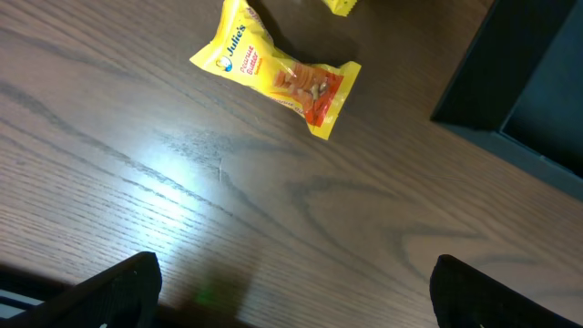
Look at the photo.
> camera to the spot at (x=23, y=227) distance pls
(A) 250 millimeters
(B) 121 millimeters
(A)
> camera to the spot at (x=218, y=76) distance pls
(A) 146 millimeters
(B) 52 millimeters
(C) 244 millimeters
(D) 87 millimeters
(C)
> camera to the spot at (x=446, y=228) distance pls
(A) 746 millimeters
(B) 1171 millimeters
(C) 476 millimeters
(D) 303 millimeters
(D)
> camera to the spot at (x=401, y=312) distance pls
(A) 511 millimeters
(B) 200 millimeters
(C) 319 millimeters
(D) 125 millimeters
(C)
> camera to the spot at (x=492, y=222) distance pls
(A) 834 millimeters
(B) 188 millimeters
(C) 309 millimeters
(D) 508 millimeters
(C)
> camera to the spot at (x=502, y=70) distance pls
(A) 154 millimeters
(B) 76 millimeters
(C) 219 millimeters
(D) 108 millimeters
(C)
